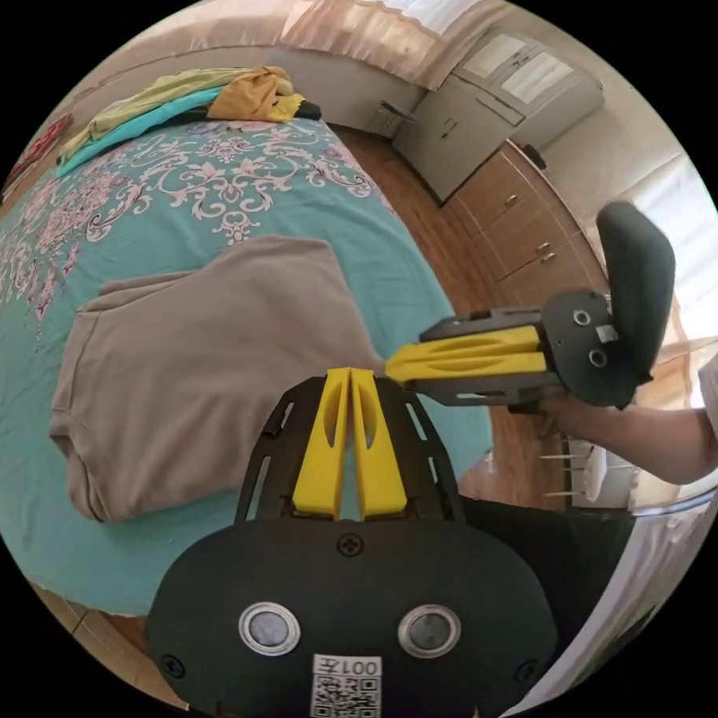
(1) Need depth of the point at (277, 276) from the camera. Roughly is fine. Don't use digits.
Solution: two hundred thirty-two millimetres
(2) Tell me how far it is between the point at (234, 290) and the point at (351, 219). Roughly is fine. Don't use digits.
Solution: two hundred twenty-four millimetres
(3) The point at (384, 485) vs the point at (234, 290), which is nearer the lens?
Solution: the point at (384, 485)
(4) Estimate the distance that separates the point at (367, 313) and the point at (184, 286). Roughly is fine. Don't use digits.
Solution: two hundred twenty-three millimetres
(5) Give the depth of the point at (184, 286) relative to the camera. Roughly is fine. Don't use digits.
Solution: one hundred ninety-six millimetres
(6) Which object has the greater depth, the point at (505, 413) or the point at (351, 219)?
Solution: the point at (505, 413)
(7) Give me the range from the camera to the point at (367, 313). Roughly is fine. Don't use digits.
Solution: two hundred eighty-three millimetres
(8) How far does the point at (384, 485) sit from the point at (505, 413)? Roughly is fine. Don't use digits.
Solution: one thousand seven hundred twenty-five millimetres
